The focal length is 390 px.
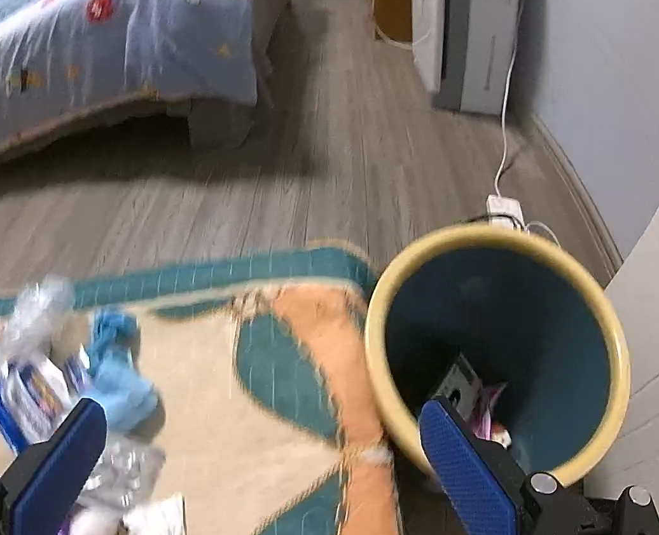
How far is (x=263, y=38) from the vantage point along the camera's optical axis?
3.685 feet

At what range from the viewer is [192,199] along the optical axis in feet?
2.715

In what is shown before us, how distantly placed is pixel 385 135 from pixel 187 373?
83.2cm

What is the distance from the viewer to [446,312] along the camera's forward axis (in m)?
0.437

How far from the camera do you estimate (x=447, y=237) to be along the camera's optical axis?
37.3 centimetres

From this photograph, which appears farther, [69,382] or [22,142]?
[22,142]

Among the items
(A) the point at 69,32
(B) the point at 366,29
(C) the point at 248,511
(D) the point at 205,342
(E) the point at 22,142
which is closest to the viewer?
(C) the point at 248,511

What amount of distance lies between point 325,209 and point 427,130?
16.82 inches

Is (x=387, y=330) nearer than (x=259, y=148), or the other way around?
(x=387, y=330)

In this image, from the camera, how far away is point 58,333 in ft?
1.012

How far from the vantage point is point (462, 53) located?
92.9 centimetres

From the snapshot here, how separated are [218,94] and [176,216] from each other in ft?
0.937

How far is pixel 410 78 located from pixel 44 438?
1.369m

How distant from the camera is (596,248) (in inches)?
27.01

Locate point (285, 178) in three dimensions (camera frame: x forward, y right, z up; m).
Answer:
(0.863, -0.094, 0.200)

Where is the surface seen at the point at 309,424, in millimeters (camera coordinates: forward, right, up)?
(284, -13, -120)

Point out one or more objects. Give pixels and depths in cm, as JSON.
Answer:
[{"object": "bin", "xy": [586, 326], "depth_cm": 33.6}, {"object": "small box", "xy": [459, 386], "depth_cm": 49.7}]

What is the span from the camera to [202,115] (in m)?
0.868
